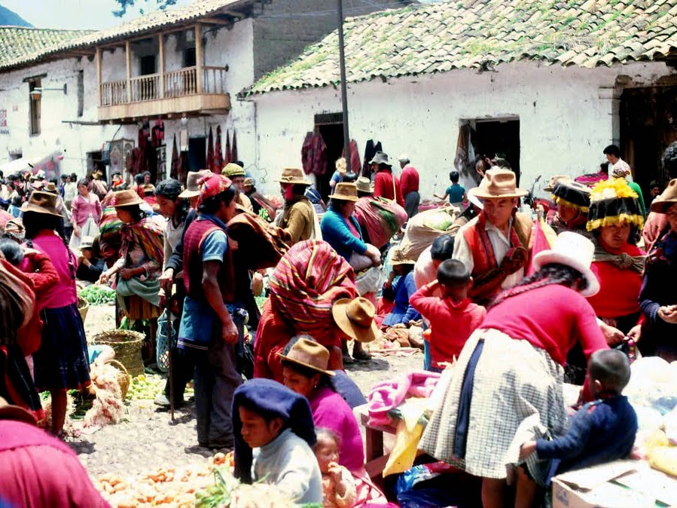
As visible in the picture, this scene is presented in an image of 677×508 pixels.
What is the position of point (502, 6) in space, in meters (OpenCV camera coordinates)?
(3.41, -5.14, 17.80)

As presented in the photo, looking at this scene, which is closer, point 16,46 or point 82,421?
point 82,421

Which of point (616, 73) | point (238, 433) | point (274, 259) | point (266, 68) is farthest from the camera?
point (266, 68)

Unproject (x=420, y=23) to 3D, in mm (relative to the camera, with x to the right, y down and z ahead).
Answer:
(1873, -5250, 19518)

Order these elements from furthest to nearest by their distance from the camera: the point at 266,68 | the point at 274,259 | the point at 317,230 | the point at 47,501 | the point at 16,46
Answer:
1. the point at 16,46
2. the point at 266,68
3. the point at 317,230
4. the point at 274,259
5. the point at 47,501

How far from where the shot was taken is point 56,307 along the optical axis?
238 inches

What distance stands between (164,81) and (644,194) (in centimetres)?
1427

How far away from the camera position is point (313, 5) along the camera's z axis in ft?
76.9

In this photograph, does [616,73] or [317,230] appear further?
[616,73]

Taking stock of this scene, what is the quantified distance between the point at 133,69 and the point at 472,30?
12.7 meters

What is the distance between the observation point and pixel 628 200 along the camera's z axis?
5043 mm

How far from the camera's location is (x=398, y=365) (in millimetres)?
8701

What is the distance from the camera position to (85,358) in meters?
6.18

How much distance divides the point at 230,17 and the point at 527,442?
20.2m

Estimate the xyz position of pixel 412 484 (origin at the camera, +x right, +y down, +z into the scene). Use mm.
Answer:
(408, 1274, 4734)

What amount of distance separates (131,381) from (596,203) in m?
4.62

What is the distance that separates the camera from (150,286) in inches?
316

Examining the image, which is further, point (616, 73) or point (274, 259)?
point (616, 73)

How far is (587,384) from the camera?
13.1 ft

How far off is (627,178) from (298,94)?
37.5 ft

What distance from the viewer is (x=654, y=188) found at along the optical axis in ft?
41.1

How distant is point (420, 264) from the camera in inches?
242

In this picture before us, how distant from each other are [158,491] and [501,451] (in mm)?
2346
